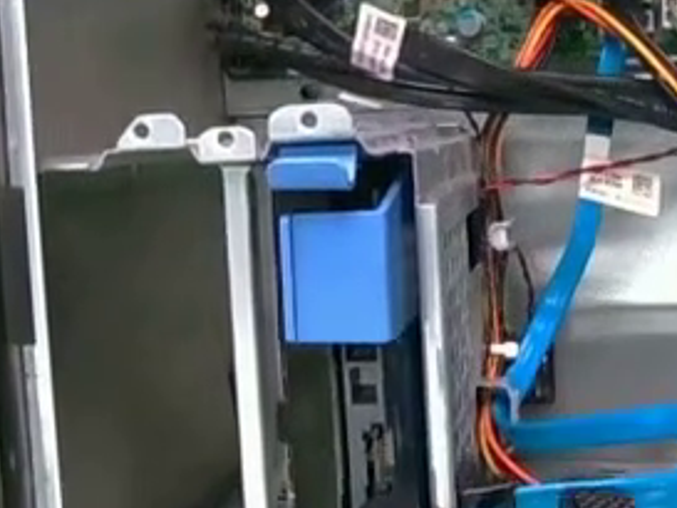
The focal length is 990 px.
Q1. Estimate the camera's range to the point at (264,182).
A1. It's roughly 20.9 centimeters from the lens.

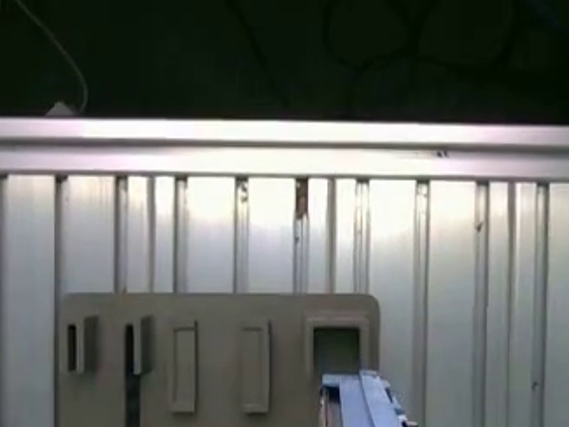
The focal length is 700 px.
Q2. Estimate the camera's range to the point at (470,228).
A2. It's roughly 45.6 centimeters from the lens.

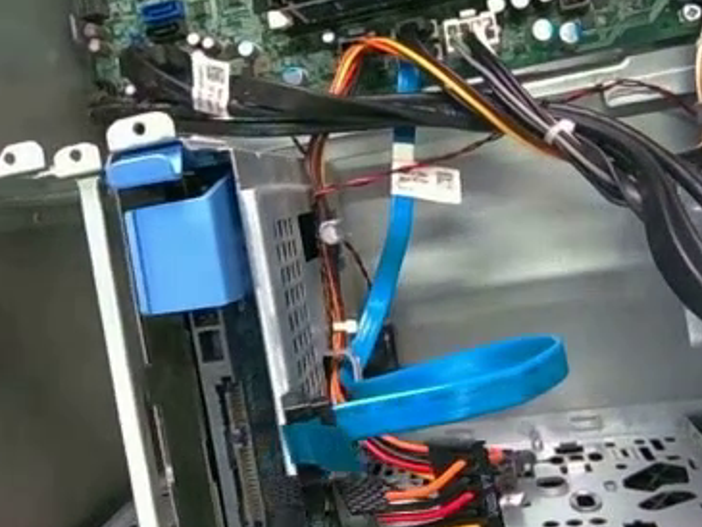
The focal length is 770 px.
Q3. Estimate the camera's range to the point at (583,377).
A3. It's roughly 32.8 centimeters from the lens.

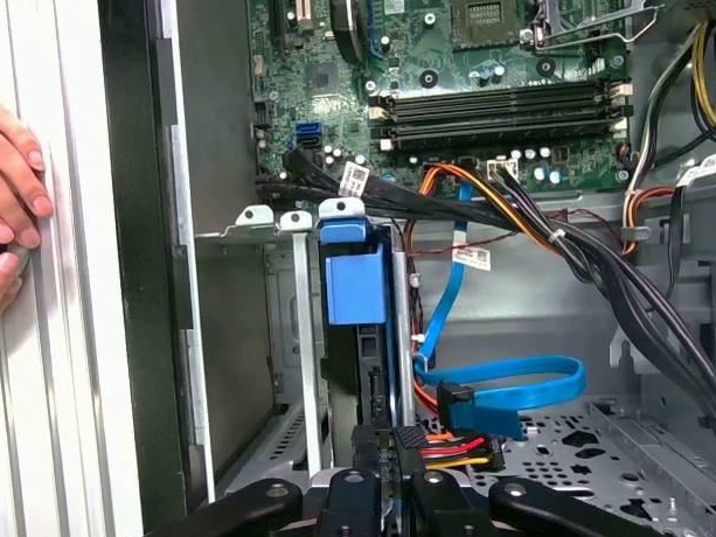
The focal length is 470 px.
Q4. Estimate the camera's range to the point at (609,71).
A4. It's roughly 29.5 centimeters from the lens.

